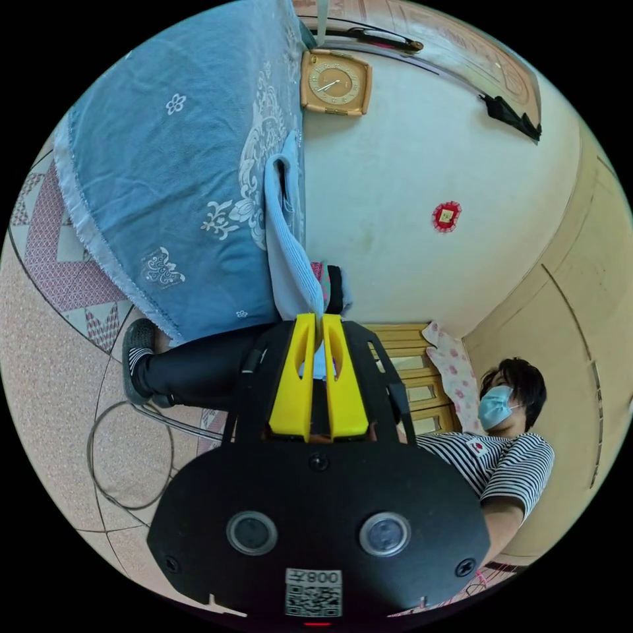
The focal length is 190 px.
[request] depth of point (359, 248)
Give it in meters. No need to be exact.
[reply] roughly 1.95m
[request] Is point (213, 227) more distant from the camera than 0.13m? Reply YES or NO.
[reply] YES
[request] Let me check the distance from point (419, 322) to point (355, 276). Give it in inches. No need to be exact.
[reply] roughly 69in
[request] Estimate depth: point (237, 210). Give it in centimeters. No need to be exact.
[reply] roughly 27cm
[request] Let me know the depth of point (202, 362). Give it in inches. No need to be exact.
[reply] roughly 16in
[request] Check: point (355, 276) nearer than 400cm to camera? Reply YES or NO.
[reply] YES
